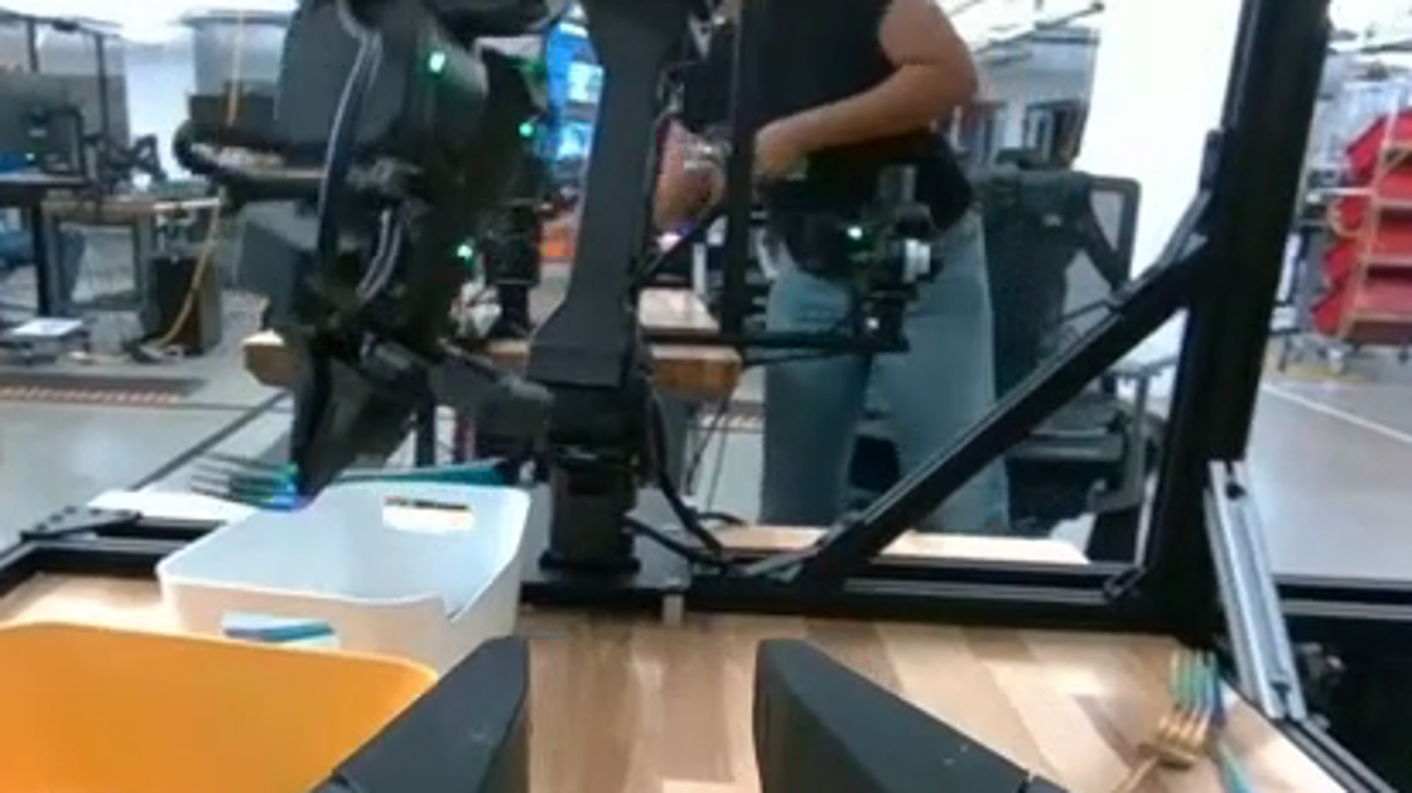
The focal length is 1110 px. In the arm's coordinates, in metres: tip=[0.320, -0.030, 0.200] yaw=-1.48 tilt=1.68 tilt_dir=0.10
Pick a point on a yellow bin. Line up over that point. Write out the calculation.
Yellow bin: pixel (56, 743)
Where the gripper would land: below the image
Error right in the image ≈ -0.215 m
Error up in the image ≈ 0.320 m
Image right, in the arm's axes = (cos(yaw), sin(yaw)) = (cos(-1.48), sin(-1.48)) = (0.091, -0.996)
Image up, in the arm's axes = (-sin(yaw), cos(yaw)) = (0.996, 0.091)
Move = error right × image right + error up × image up = -0.215 × (0.091, -0.996) + 0.320 × (0.996, 0.091) = (0.299, 0.243) m
New position = tip + move = (0.320, -0.030) + (0.299, 0.243) = (0.619, 0.213) m
Distance to move = √(0.299² + 0.243²) = 0.385 m
Lined up already (within 0.02 m)? 0.385 ≥ 0.02, so no
